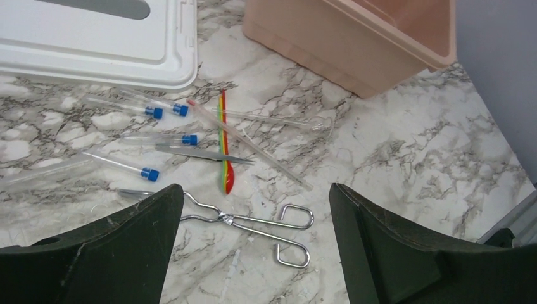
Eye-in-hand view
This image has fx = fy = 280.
If a right-to-left scan line sweeps across the photo, does it pass the gripper before or after the white lid?
(1) after
(2) before

2

I want a half-size crop that excludes the white lid. Which half do I discard, right or left?
(1) left
(2) right

1

